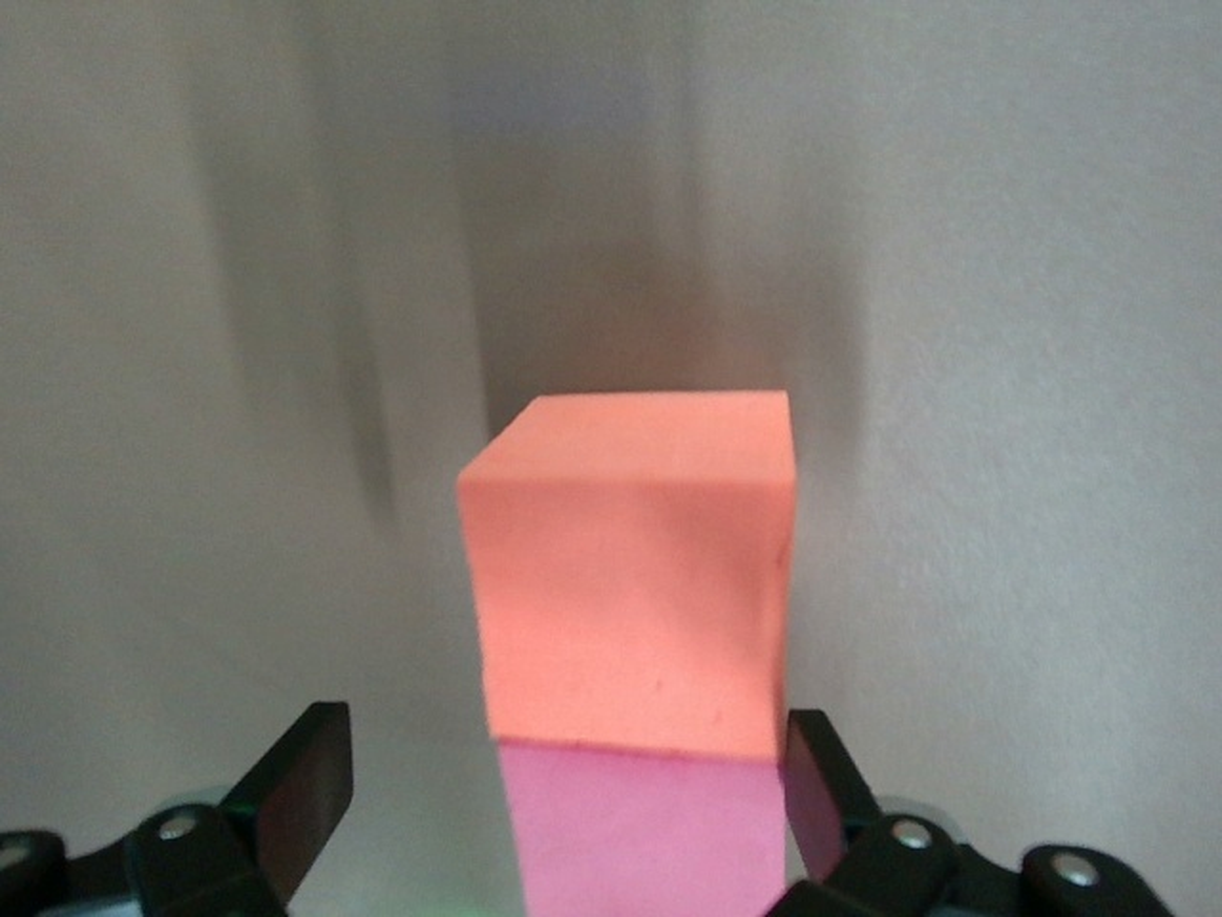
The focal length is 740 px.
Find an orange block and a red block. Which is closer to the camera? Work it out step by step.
Orange block: pixel (631, 574), depth ≈ 12.9 cm
Red block: pixel (638, 843), depth ≈ 15.1 cm
Depths: 12.9 < 15.1
Closer to the camera: orange block
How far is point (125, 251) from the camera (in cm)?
20.1
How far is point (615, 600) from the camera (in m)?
0.13
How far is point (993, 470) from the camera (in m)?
0.17
